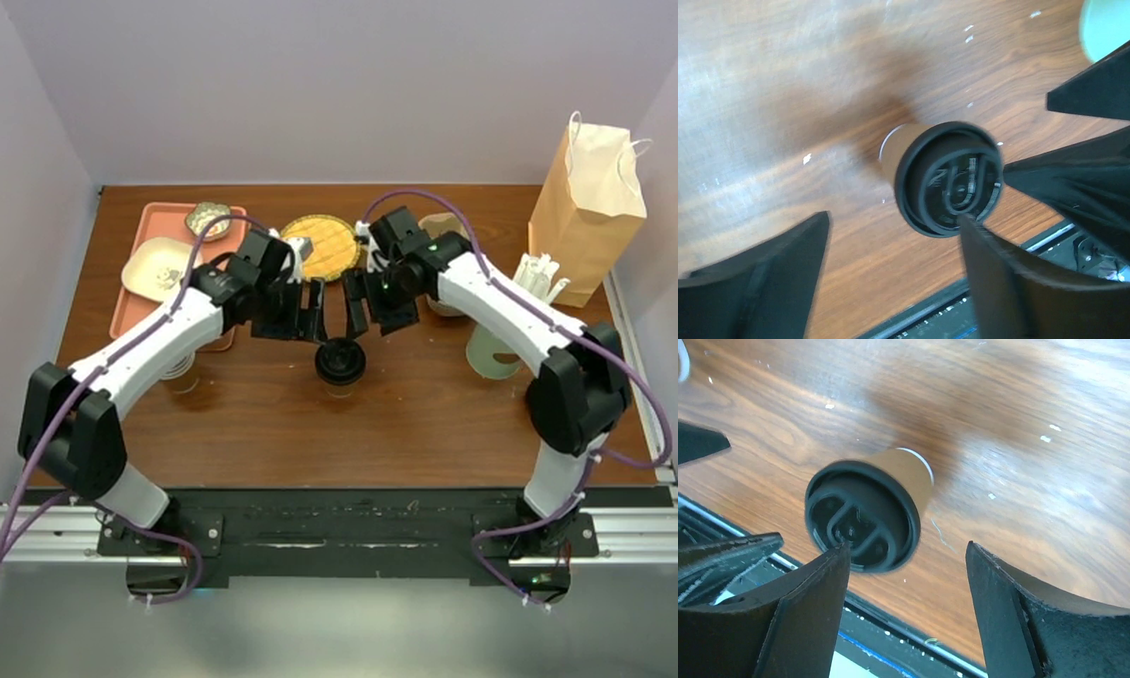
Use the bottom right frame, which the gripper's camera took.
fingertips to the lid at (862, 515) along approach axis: 2.7 centimetres
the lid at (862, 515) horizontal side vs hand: left
